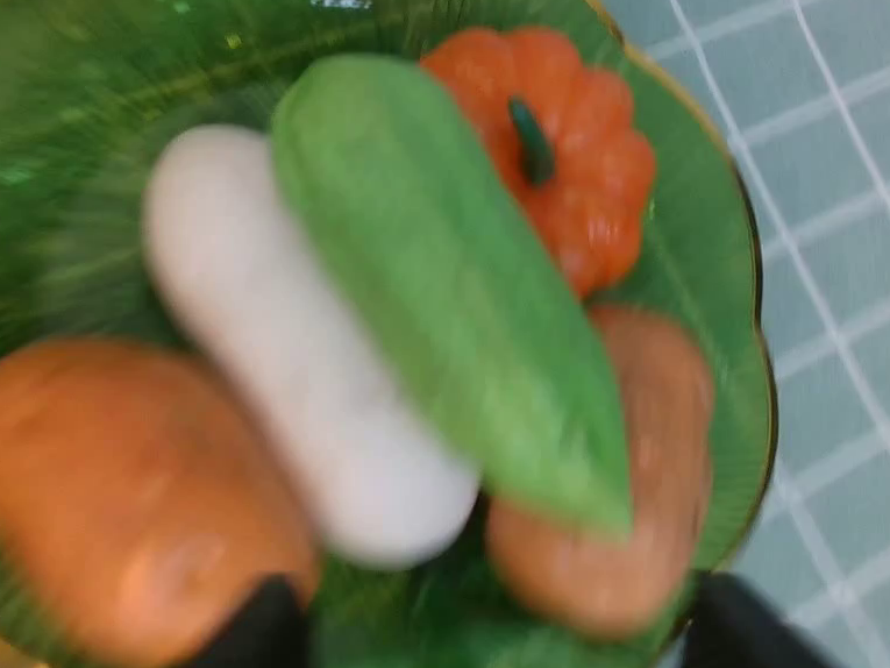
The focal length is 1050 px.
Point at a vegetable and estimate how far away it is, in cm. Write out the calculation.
Location: (421, 236)
Opposite edges: (315, 62), (597, 526)
Size in pixels = sqrt((597 - 315)^2 + (526 - 62)^2) = 543 px
Physical size ≈ 12.3 cm
Depth = focal length * physical size / size in pixels = 1050 * 12.3 / 543 = 23.8 cm
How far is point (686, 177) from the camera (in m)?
0.324
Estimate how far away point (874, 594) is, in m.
0.362
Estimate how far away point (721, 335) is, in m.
0.314
